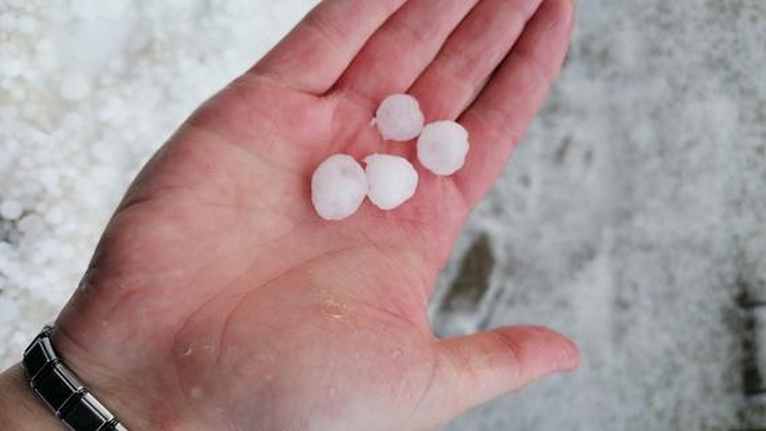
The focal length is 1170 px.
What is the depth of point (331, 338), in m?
0.329
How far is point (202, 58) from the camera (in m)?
0.458
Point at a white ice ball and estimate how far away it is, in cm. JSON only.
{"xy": [337, 187], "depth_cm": 35.0}
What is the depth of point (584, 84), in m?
0.472
